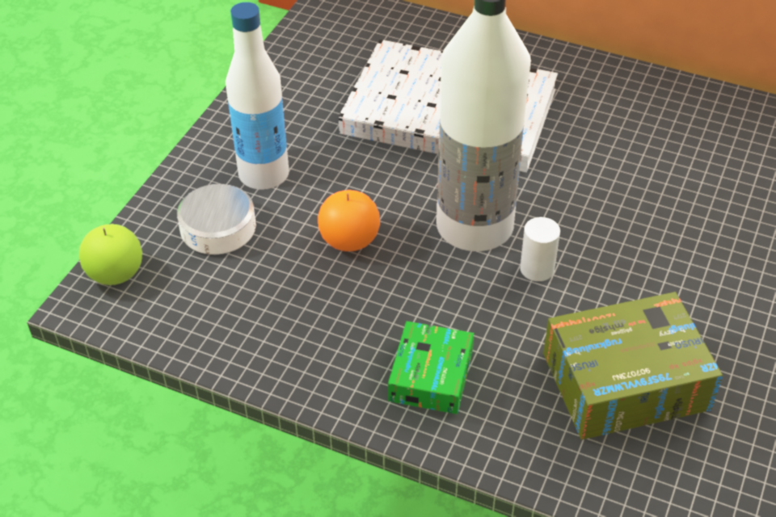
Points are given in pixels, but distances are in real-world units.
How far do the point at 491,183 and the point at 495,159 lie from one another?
34 mm

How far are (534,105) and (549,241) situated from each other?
0.265 m

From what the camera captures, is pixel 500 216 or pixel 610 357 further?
pixel 500 216

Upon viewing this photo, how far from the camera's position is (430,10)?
1.612m

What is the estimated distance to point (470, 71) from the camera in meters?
1.132

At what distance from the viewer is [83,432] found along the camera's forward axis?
1875 millimetres

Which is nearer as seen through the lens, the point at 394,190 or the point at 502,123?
the point at 502,123

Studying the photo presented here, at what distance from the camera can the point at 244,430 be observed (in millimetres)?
1875

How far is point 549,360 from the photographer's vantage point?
1188mm

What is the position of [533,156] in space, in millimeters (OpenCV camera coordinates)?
(175, -123, 1410)

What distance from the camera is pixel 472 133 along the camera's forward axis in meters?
1.180

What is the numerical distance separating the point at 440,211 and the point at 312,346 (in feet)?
0.707

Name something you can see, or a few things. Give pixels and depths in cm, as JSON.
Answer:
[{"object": "box", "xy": [630, 365], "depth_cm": 112.2}]

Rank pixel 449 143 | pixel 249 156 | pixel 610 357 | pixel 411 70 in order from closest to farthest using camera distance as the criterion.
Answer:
1. pixel 610 357
2. pixel 449 143
3. pixel 249 156
4. pixel 411 70

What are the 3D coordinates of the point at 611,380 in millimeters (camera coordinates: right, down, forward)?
(212, 116, 1110)

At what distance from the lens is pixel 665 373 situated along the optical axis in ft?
3.659

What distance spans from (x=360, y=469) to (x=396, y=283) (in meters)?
0.631

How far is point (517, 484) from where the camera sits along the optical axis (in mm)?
1101
